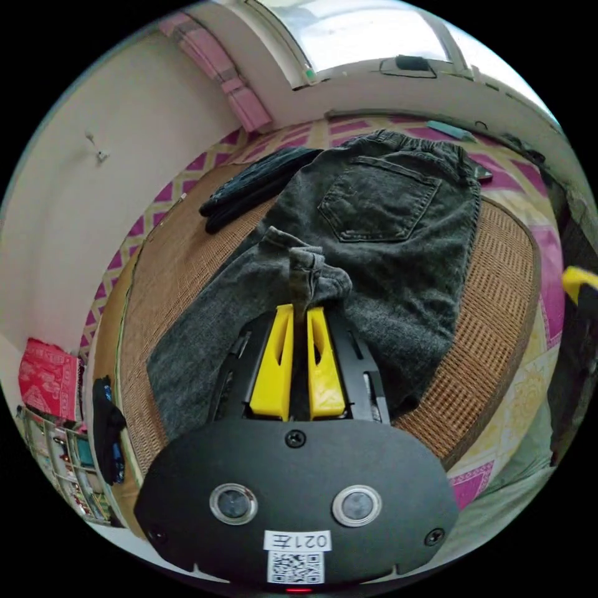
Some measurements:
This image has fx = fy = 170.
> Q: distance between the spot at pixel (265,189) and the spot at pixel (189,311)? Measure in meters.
About 0.347 metres, straight-line.
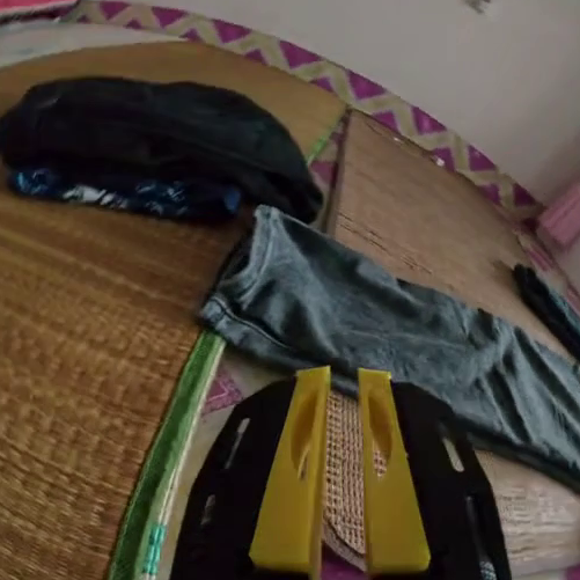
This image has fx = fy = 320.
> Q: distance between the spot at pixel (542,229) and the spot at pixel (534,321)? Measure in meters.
About 1.813 metres, straight-line.
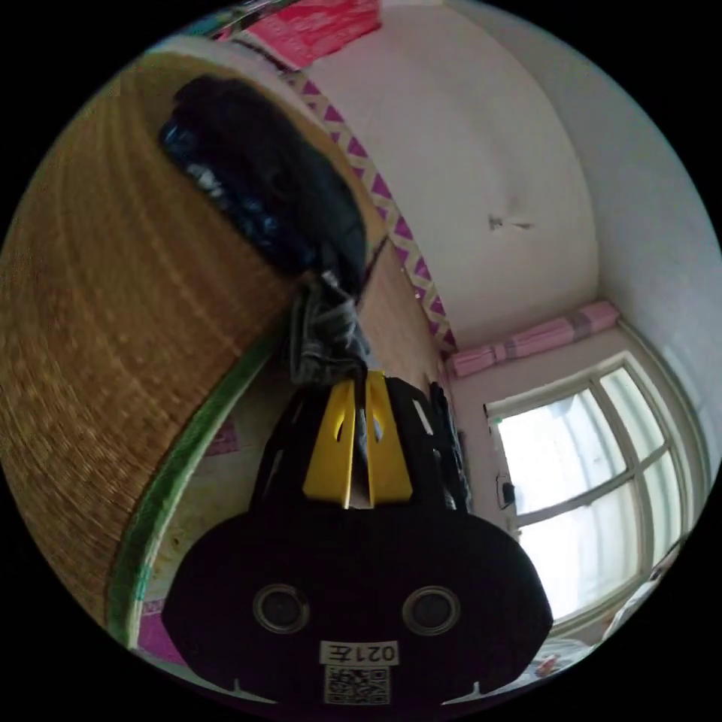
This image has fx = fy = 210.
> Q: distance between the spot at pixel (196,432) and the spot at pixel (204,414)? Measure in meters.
About 0.016 metres, straight-line.
